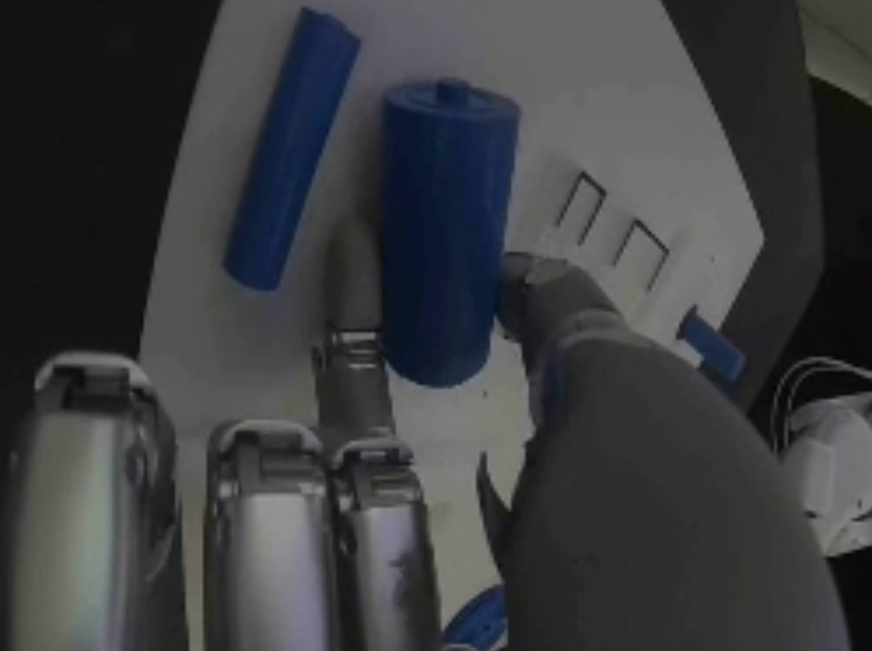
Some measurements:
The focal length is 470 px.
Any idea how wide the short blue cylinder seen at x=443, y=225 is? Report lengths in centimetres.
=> 3.0 centimetres
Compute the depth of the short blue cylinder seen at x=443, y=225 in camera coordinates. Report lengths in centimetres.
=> 10.7 centimetres
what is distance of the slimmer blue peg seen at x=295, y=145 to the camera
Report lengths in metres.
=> 0.091 metres
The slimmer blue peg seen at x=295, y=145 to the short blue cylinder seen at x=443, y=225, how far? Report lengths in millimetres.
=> 37 millimetres
